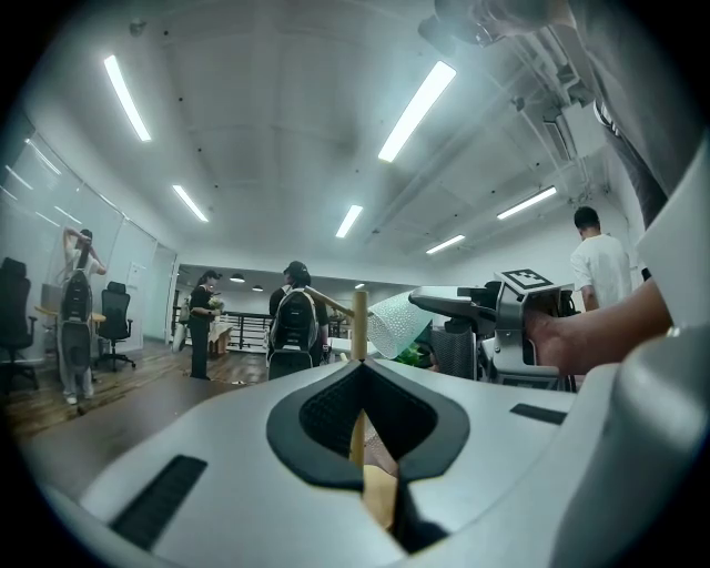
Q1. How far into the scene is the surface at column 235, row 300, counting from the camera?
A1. Approximately 16 feet.

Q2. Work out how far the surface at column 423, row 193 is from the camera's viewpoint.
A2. The camera is 10 feet from the surface at column 423, row 193.

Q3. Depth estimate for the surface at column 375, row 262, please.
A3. Approximately 17 feet.

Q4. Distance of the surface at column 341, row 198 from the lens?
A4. It's 12 feet away.

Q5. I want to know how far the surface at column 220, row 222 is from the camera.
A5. Close to 12 feet.

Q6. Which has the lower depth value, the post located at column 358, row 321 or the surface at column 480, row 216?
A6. It's the post located at column 358, row 321.

